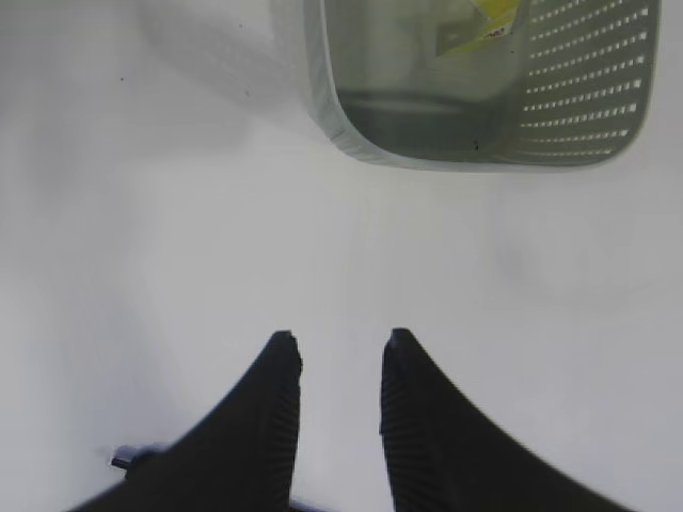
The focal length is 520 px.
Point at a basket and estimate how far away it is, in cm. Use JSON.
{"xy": [352, 129], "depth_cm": 21.1}
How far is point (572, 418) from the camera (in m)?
0.338
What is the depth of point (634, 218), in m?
0.345
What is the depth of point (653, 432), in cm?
35.1
